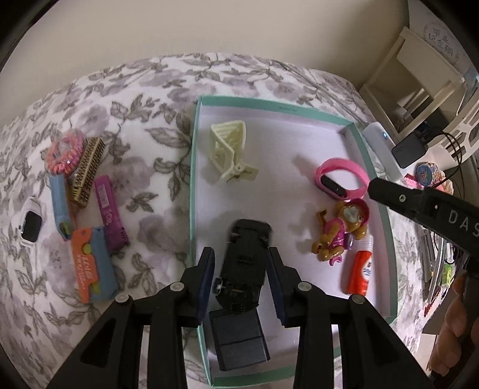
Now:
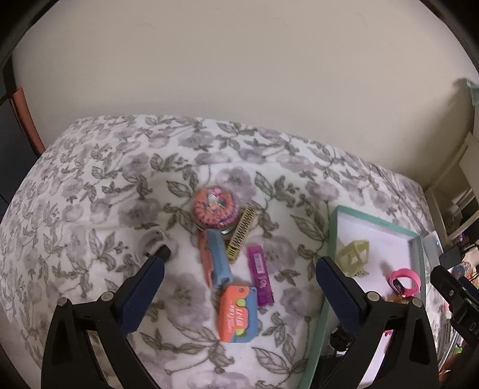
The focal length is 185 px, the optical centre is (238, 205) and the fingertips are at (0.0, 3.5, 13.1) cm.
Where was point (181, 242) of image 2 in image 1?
[47, 203]
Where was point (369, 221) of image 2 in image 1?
[261, 109]
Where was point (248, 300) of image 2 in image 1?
[92, 243]
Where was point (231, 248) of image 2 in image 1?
[74, 188]
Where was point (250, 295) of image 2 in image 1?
[94, 237]
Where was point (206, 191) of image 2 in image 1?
[58, 141]
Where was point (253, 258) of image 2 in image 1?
[97, 192]
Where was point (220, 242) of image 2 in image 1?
[56, 186]
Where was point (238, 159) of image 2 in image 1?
[99, 98]
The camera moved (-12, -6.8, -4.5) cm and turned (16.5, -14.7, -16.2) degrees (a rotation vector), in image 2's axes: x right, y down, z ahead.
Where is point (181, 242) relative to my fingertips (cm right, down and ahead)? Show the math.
Match in image 1: (47, 203)
Lens distortion: too large to triangulate
Depth ≈ 24.4 cm
Right of the camera ≈ -8.0 cm
Down from the camera ≈ 5.1 cm
From the fingertips = (right, down, depth) - fingertips = (-8.0, 5.1, 24.4) - (0.0, 3.5, 13.1) = (-8.0, 1.6, 11.3) cm
Between the fingers? no
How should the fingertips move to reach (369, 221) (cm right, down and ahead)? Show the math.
Match in image 1: (261, 109)
Lens distortion: too large to triangulate
Depth ≈ 26.2 cm
Right of the camera ≈ 22.8 cm
Down from the camera ≈ 2.7 cm
From the fingertips = (right, down, depth) - fingertips = (22.8, 2.7, 26.2) - (0.0, 3.5, 13.1) = (22.8, -0.8, 13.1) cm
Between the fingers? no
